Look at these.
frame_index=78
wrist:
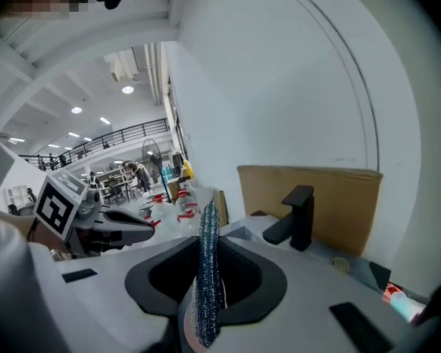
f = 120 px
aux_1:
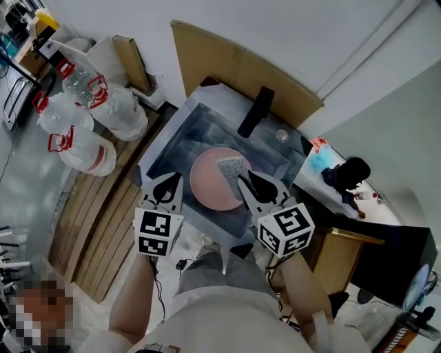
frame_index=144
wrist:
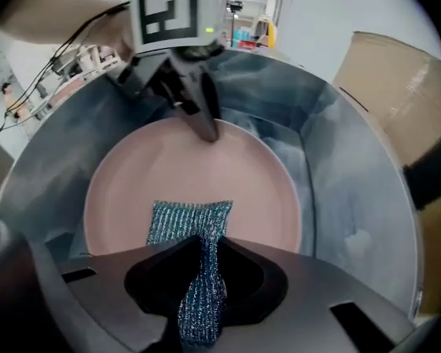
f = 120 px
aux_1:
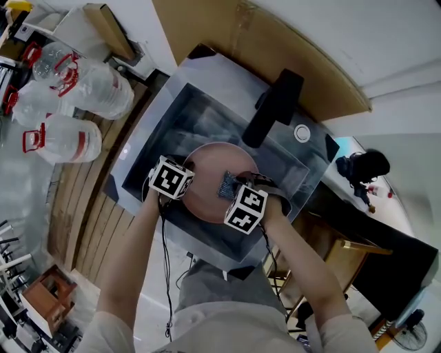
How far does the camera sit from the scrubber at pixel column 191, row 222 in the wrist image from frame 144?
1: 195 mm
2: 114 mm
2
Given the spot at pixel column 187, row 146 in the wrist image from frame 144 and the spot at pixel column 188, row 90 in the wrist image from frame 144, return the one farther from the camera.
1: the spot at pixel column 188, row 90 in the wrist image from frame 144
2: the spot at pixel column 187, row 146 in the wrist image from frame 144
2
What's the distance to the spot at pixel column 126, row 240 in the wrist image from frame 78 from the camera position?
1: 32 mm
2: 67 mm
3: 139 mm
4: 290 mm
3
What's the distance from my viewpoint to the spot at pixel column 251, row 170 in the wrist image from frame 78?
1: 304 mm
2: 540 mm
2
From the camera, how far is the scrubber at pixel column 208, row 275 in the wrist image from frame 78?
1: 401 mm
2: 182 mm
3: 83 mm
3
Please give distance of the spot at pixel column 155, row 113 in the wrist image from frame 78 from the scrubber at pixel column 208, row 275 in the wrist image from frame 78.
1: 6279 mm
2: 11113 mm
1
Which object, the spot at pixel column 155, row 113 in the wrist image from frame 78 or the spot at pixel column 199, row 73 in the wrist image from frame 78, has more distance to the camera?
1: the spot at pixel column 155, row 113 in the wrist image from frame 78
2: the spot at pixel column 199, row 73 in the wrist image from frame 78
1
